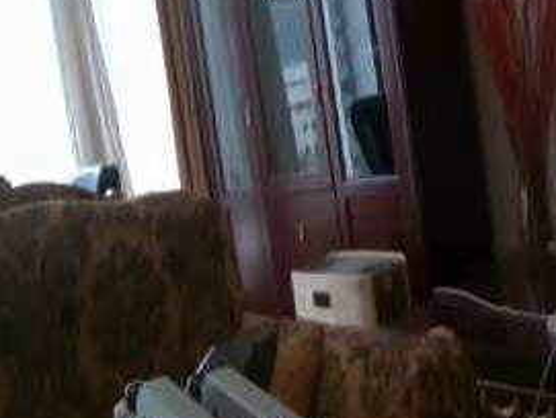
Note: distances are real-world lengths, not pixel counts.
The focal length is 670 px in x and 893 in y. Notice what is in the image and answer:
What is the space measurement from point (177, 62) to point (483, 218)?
1.82 meters

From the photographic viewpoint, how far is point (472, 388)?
4.075 feet

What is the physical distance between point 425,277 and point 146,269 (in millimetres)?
1186

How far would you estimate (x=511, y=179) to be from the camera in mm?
2483

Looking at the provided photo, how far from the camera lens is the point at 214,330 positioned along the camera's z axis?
5.215ft

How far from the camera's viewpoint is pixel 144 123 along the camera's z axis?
361.1 centimetres

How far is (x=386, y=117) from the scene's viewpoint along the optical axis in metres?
2.52

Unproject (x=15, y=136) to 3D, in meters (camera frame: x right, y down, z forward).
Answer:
(-1.201, -0.268, 3.384)

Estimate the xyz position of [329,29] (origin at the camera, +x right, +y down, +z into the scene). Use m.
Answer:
(0.214, -0.545, 2.670)

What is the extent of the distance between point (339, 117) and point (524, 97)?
30.79 inches

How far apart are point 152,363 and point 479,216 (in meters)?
1.50

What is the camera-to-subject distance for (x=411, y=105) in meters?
2.38

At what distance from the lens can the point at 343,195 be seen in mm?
2716

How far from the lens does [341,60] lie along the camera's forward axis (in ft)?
8.67

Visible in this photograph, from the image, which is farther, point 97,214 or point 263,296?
point 263,296

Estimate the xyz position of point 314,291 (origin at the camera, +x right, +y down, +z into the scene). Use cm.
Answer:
(13.9, 21.1, 234.3)

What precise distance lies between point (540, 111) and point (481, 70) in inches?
15.67

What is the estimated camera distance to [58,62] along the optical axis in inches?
134.20

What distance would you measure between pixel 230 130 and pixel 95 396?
6.605 ft
